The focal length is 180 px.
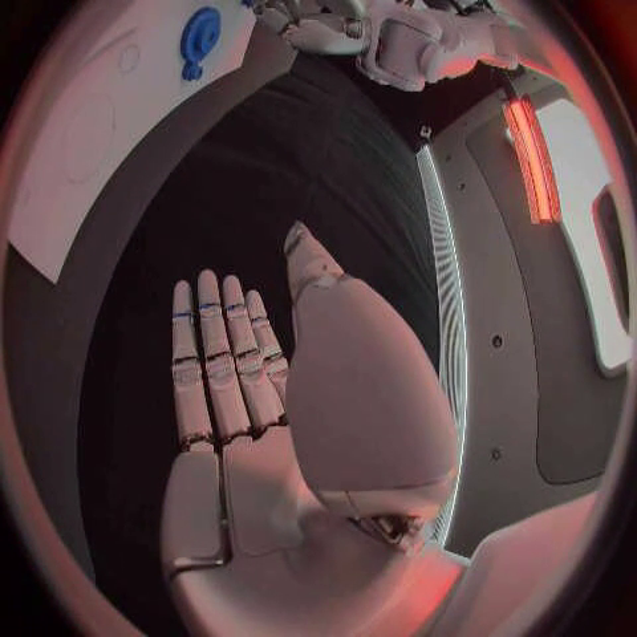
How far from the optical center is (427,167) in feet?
5.54

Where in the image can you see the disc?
(199, 35)

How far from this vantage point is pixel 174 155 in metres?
0.19
